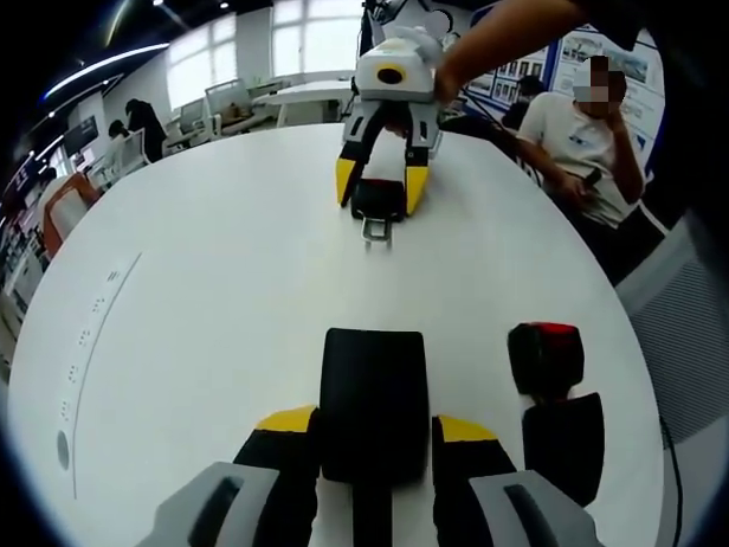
Q: distance between the surface at 166,281 and the surface at 328,494? Answer in metres.
0.215
In the actual world, the surface at 554,316 is how far from the surface at 465,404? Answer in metres.
0.117
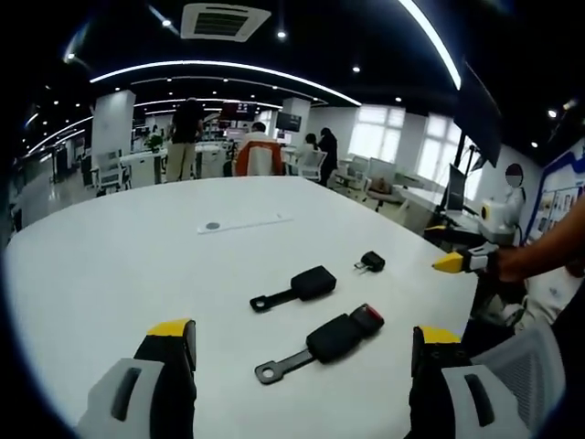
Q: distance between the surface at 187,282 and the surface at 184,147? Answer in metres.
2.755
In the actual world, the surface at 141,179 is how far from the surface at 196,171? Answer in metres.
0.938
